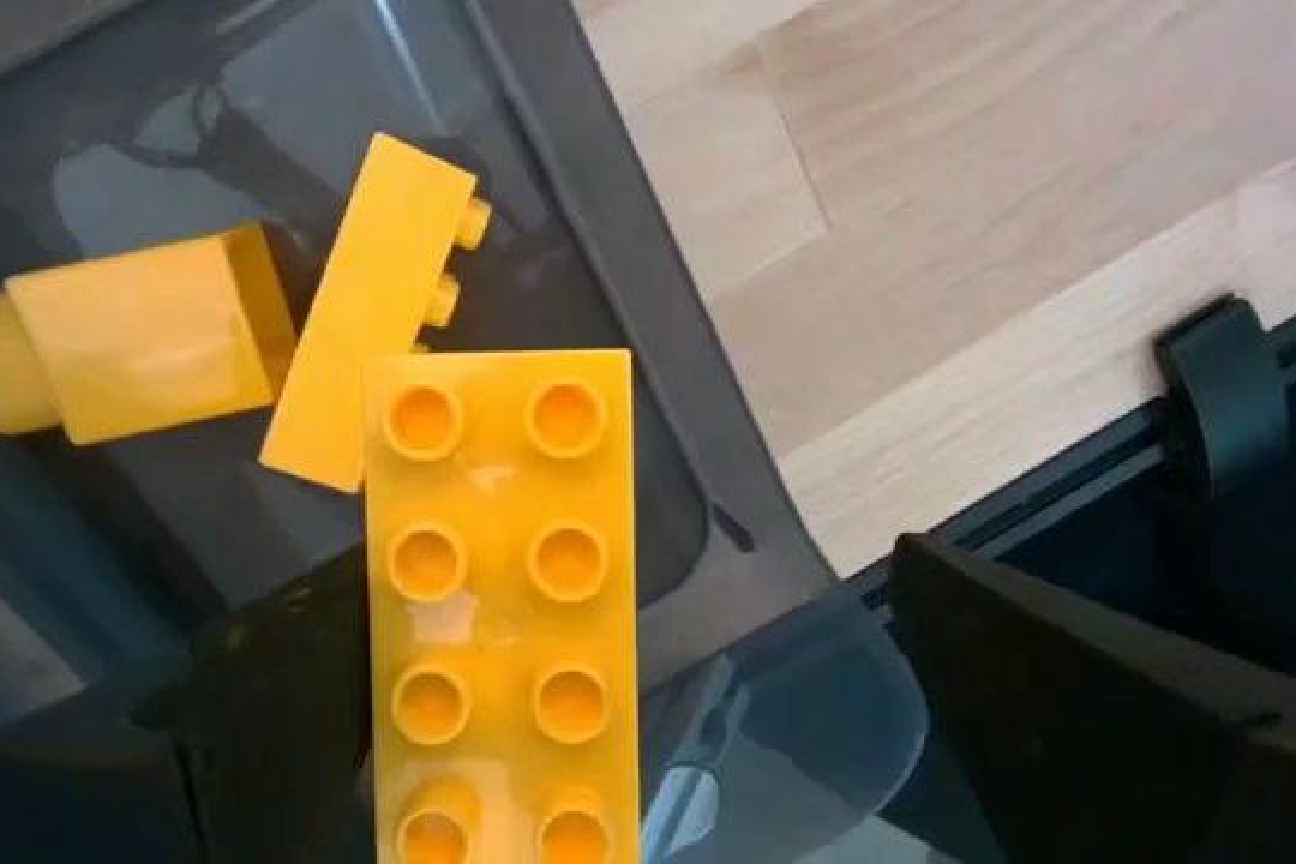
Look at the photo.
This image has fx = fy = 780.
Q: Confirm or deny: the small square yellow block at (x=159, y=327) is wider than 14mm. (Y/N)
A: Y
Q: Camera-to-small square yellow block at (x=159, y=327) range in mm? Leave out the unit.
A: 147
